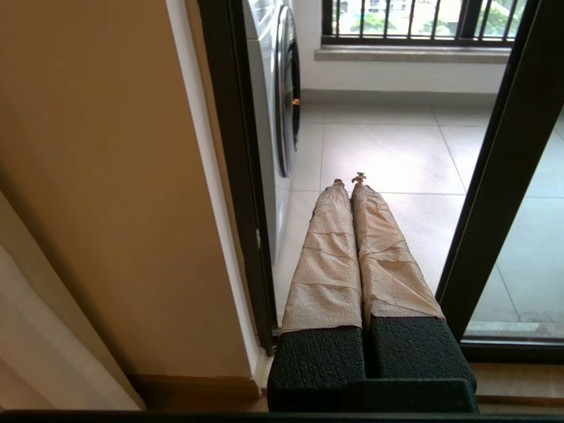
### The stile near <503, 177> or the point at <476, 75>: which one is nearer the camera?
the stile near <503, 177>

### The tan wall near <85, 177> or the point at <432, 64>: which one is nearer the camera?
the tan wall near <85, 177>

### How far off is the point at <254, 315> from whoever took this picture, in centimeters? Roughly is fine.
about 78 cm

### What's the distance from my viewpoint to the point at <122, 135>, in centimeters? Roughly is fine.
about 43 cm

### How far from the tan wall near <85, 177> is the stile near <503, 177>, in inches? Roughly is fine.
about 23 in

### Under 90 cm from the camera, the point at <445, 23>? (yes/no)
no

